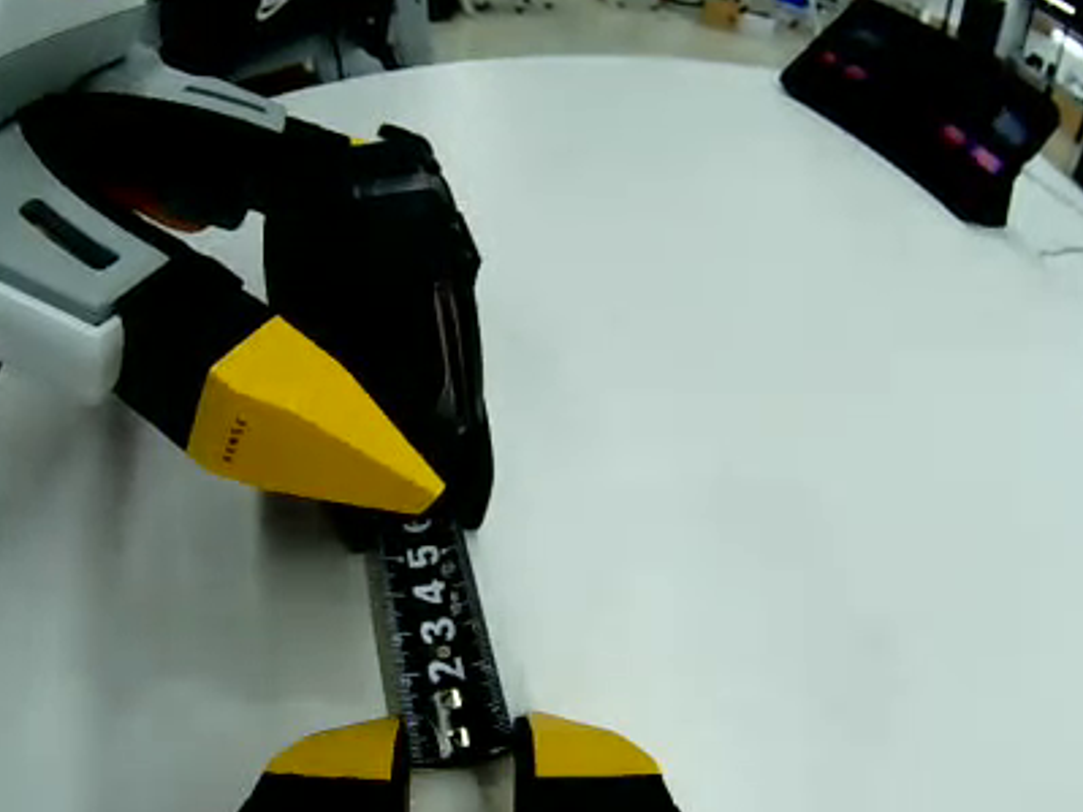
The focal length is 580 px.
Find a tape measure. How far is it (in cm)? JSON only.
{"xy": [441, 672], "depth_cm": 11.0}
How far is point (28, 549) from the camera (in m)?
0.166
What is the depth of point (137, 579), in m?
0.159
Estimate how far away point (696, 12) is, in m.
3.066
